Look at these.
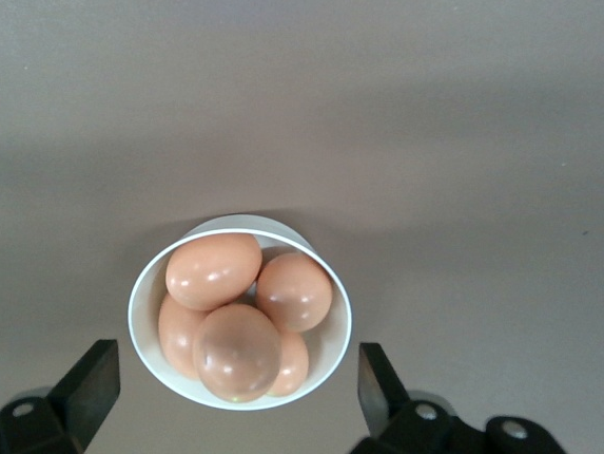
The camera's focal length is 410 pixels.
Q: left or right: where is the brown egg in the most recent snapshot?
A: Left
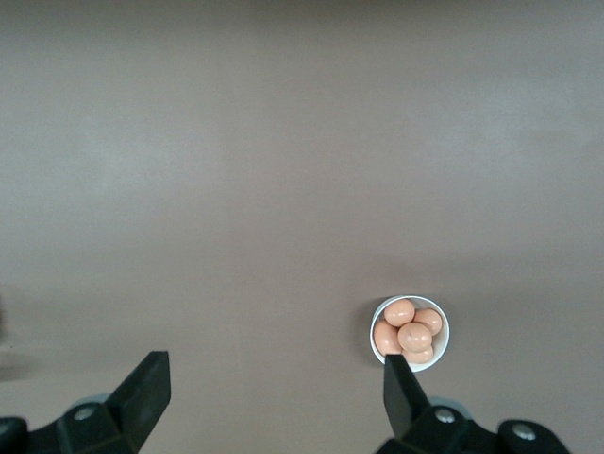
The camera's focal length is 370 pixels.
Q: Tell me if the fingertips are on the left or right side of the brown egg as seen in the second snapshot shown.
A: Left
